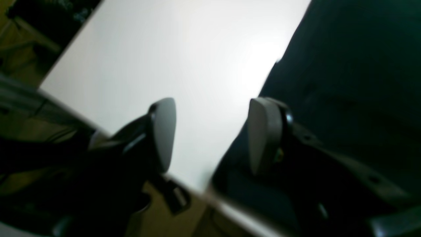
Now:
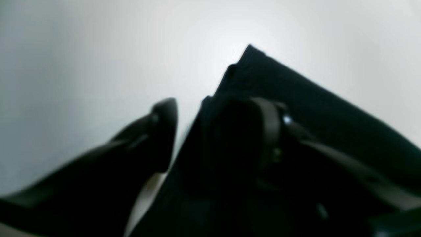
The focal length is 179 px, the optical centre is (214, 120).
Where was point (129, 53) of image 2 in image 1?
[208, 44]
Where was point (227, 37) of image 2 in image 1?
[279, 27]
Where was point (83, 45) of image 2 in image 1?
[177, 41]
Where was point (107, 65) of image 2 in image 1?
[193, 53]
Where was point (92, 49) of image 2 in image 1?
[183, 43]
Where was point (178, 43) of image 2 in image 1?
[242, 34]
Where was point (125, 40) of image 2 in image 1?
[205, 36]
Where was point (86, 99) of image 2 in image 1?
[181, 76]
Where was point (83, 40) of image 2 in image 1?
[176, 38]
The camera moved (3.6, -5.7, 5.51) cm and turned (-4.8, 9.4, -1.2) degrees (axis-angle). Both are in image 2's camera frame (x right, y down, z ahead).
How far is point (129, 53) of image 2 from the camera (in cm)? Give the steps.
Same point in image 1: (208, 44)
Lens distortion: small
Without the rotation = (208, 44) rotated by (4.8, -9.4, 1.2) degrees = (179, 23)
Parallax in x = 179 − 129 = 50 px
Pixels from centre = 179 − 214 = -35 px
Depth = (focal length × move right − pixels from centre × move ahead) / parallax = (179 × 3.6 − (-35) × 5.51) / 50 = (644.4 − (-192.85)) / 50 = 837.25 / 50 = 16.7 cm
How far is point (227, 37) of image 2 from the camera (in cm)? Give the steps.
Same point in image 1: (279, 27)
Lens distortion: small
Without the rotation = (279, 27) rotated by (4.8, -9.4, 1.2) degrees = (252, 13)
Parallax in x = 252 − 227 = 25 px
Pixels from centre = 252 − 214 = 38 px
Depth = (focal length × move right − pixels from centre × move ahead) / parallax = (179 × 3.6 − 38 × 5.51) / 25 = (644.4 − 209.38) / 25 = 435.02 / 25 = 17.4 cm
